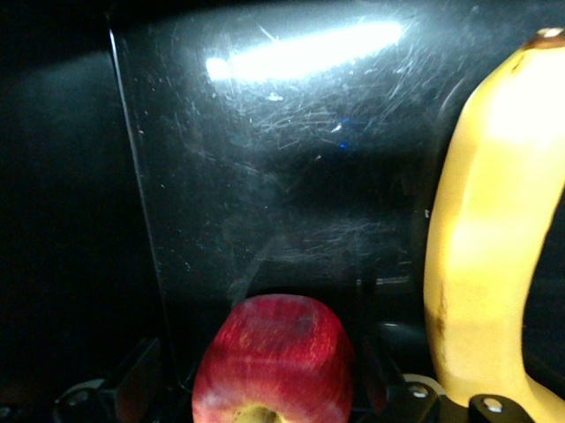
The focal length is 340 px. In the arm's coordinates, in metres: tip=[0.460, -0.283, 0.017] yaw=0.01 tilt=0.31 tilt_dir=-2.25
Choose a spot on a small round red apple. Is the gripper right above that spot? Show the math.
Small round red apple: at (274, 361)
Spot straight below the gripper: (263, 344)
Error right in the picture ≈ 0.014 m
Error up in the picture ≈ 0.022 m (measured in the arm's xy plane; from this camera angle, the point appears below the landing spot)
Picture right, in the arm's axes = (cos(yaw), sin(yaw)) = (cos(0.01), sin(0.01)) = (1.000, 0.010)
Picture up, in the arm's axes = (-sin(yaw), cos(yaw)) = (-0.010, 1.000)
Move = error right * picture right + error up * picture up = 0.014 * (1.000, 0.010) + 0.022 * (-0.010, 1.000) = (0.014, 0.022) m
Target = tip + move = (0.460, -0.283) + (0.014, 0.022) = (0.474, -0.261) m
Length of the move = sqrt(0.014^2 + 0.022^2) = 0.026 m
Lined up (within 0.02 m)? 0.026 >= 0.02, so no
